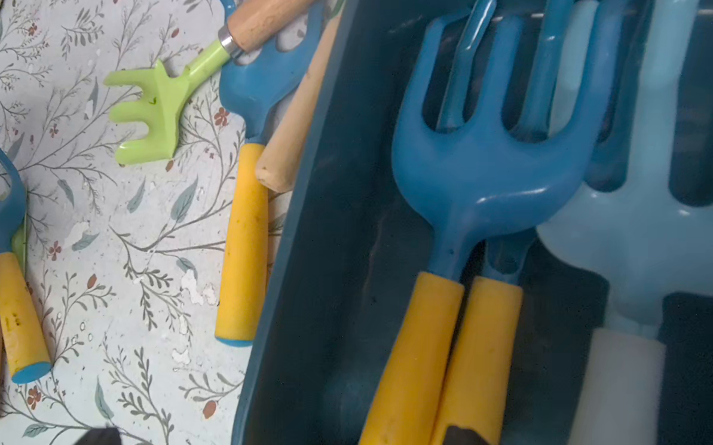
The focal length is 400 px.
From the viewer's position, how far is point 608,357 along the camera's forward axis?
0.465ft

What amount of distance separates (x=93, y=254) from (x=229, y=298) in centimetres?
14.8

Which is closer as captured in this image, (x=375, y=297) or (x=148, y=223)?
(x=375, y=297)

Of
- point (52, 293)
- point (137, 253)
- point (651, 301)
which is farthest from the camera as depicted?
point (52, 293)

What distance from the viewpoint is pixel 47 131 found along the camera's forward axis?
314 mm

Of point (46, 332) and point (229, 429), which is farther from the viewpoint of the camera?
point (46, 332)

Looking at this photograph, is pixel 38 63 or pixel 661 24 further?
pixel 38 63

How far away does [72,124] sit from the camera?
30.3 centimetres

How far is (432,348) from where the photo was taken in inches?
6.32

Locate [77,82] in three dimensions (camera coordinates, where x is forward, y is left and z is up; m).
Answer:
(0.311, 0.243, 0.114)

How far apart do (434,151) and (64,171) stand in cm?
30.1

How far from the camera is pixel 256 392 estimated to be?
13.8cm

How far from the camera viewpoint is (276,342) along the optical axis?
144 mm

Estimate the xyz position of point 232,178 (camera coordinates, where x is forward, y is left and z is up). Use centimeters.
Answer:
(24.0, 7.8, 2.5)

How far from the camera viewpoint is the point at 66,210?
28.7 cm

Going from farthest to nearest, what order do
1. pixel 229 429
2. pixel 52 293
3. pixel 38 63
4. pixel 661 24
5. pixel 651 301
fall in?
pixel 38 63 > pixel 52 293 > pixel 229 429 > pixel 661 24 > pixel 651 301

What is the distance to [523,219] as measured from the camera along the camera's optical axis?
15.9 centimetres

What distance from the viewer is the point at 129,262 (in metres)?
0.255

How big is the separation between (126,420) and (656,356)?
0.265 metres

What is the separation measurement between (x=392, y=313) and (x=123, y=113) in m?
0.215

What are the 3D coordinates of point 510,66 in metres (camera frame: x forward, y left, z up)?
(0.170, -0.057, 0.056)

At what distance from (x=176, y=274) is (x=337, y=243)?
0.420 feet

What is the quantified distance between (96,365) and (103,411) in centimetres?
2.9
